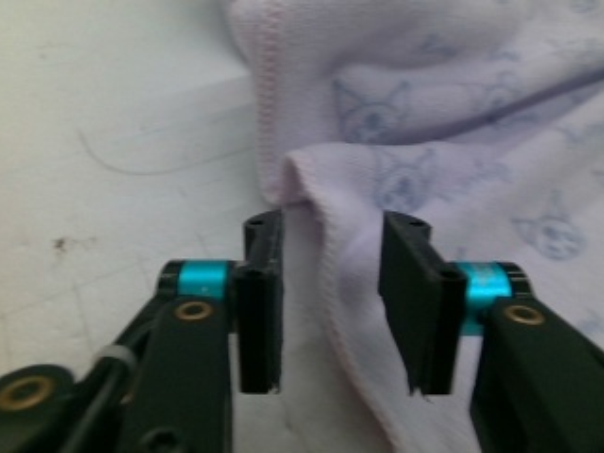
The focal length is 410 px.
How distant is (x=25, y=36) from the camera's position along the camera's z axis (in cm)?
19.6

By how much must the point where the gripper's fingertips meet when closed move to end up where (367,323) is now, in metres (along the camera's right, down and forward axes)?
(0.009, 0.017, -0.012)

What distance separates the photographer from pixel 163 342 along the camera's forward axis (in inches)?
2.41

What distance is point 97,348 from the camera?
4.37 inches

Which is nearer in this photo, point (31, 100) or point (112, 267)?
point (112, 267)

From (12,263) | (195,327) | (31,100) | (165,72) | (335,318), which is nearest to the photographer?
(195,327)

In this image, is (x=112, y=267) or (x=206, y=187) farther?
(x=206, y=187)

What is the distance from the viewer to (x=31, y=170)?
146 mm

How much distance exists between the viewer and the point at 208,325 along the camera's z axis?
6.5cm

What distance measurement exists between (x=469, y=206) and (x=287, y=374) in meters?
0.078

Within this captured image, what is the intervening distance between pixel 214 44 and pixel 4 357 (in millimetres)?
166

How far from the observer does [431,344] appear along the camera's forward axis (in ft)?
0.242

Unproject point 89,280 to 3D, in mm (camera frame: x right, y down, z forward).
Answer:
(-65, 16, 123)

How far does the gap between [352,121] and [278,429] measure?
98 millimetres

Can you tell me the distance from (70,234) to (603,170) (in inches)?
8.02

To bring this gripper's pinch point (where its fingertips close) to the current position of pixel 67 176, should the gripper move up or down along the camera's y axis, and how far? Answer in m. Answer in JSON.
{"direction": "up", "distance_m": 0.026}

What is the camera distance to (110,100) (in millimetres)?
173

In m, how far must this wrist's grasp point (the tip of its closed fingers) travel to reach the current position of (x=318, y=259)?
0.009

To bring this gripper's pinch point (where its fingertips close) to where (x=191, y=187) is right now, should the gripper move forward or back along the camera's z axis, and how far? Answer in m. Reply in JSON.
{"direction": "forward", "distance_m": 0.035}

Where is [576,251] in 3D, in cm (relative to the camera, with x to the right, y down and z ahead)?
(9.4, 0.9, 14.2)

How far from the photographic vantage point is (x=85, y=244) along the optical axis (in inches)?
5.12

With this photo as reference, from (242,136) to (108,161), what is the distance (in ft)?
0.172

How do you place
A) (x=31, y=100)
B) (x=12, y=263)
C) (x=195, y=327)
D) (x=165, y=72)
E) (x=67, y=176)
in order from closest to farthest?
(x=195, y=327) → (x=12, y=263) → (x=67, y=176) → (x=31, y=100) → (x=165, y=72)

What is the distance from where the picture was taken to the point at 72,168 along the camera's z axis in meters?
0.148

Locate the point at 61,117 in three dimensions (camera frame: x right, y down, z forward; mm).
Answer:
(-98, -44, 164)

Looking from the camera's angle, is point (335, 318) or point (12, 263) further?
point (12, 263)

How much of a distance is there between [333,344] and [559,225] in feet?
0.322
